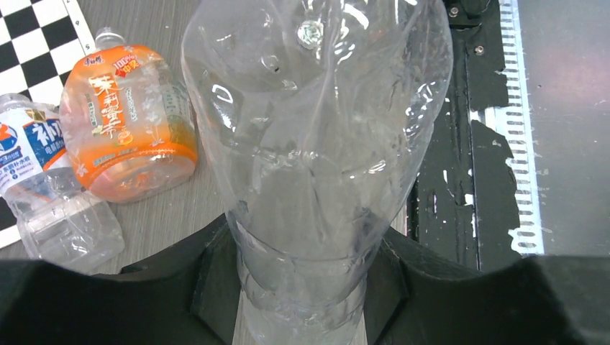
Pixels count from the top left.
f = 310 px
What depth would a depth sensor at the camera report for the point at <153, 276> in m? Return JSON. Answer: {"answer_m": 0.064}
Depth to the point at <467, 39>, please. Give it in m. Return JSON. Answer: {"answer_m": 0.364}
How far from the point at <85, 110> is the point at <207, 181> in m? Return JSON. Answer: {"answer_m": 0.136}
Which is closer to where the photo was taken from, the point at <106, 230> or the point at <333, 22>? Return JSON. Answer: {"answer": "point at <333, 22>"}
